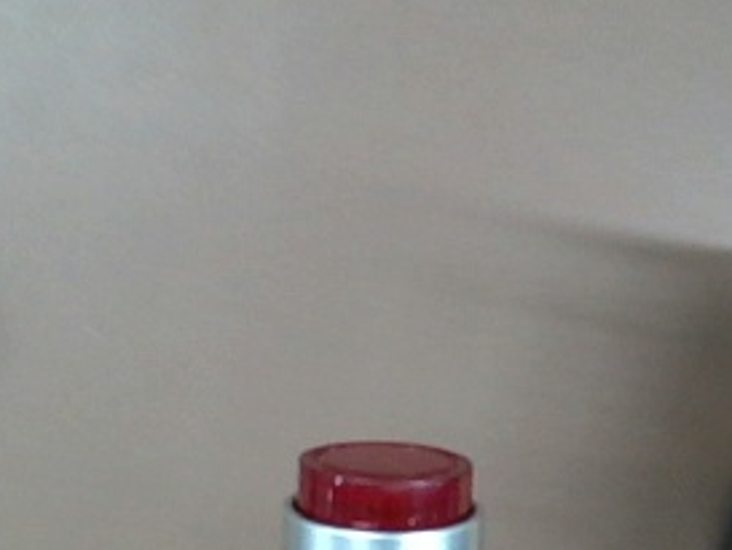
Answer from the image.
> Estimate the real-world distance between the surface at (156, 430) and the surface at (46, 285). (Unit: inches)
Approx. 3.3in
> Where along the depth axis is the surface at (585, 17), counting from the camera, in inches?
Approx. 18.8in
> What's the depth of the surface at (475, 191) in this frame, in inches?
Approx. 19.2in
> Estimate the true distance between the surface at (398, 60) and the surface at (138, 382). (Unit: inches)
Approx. 7.6in
> The surface at (644, 232) — depth, in inches?
Approx. 19.3in
> what is distance of the surface at (398, 60) to the camera
(Unit: inches)
Approx. 18.9in
> camera to the surface at (46, 285) distance pls
(Unit: inches)
Approx. 19.3in
> What depth would a depth sensor at the camera report for the surface at (156, 430), in inches?
Approx. 19.6in
